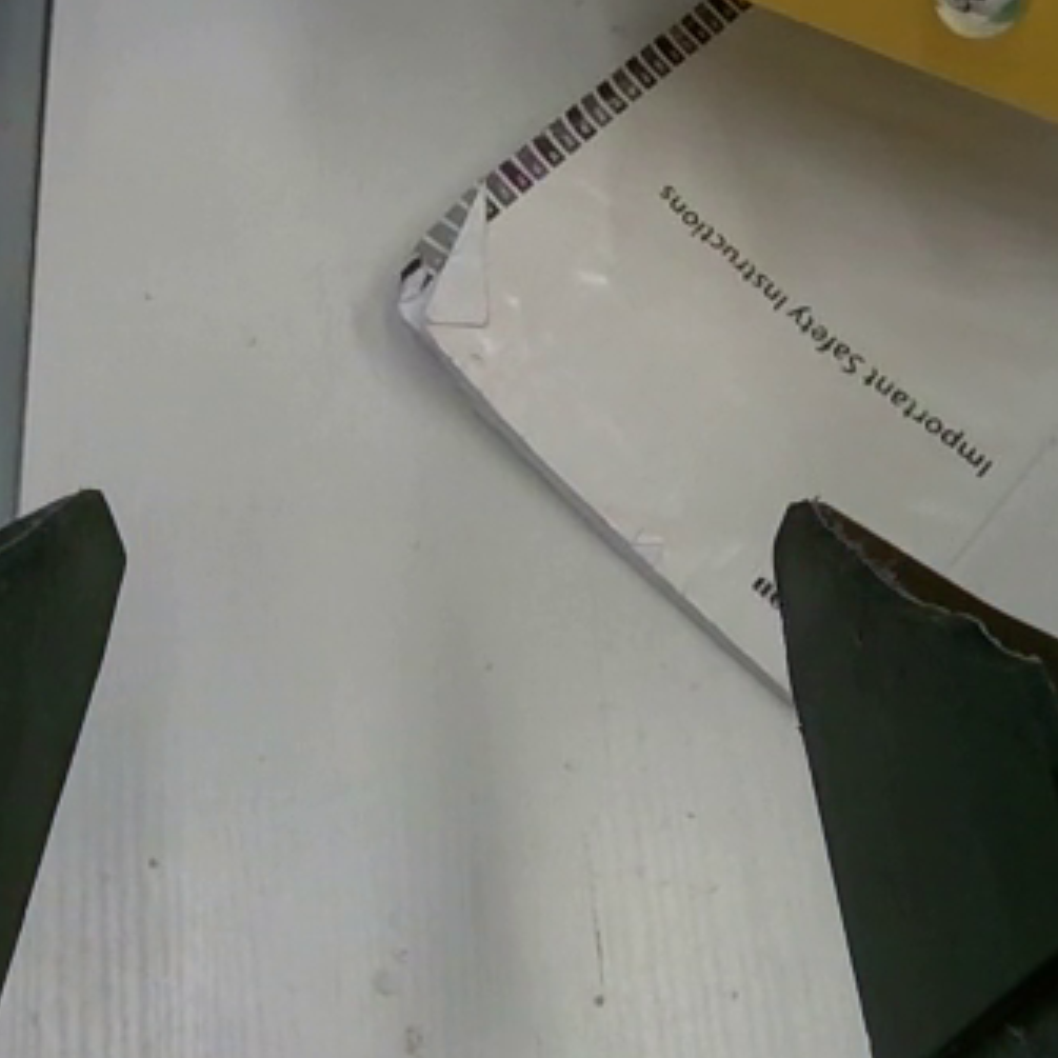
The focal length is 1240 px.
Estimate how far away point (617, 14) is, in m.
0.45
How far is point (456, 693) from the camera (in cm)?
34.6
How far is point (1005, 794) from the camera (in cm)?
8.6
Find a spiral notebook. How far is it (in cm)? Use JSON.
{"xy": [787, 266], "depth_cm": 39.9}
